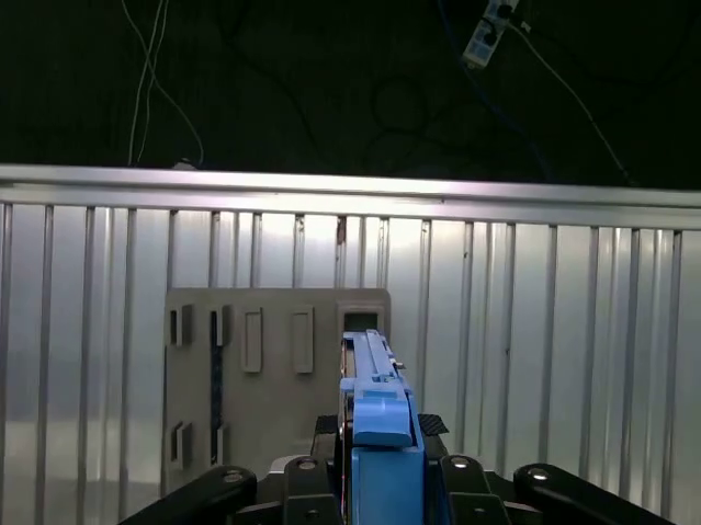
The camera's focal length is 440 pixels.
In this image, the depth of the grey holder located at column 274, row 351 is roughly 398 mm.
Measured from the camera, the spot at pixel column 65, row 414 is 407 mm away.
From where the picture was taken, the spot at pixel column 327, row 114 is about 1234 mm away.
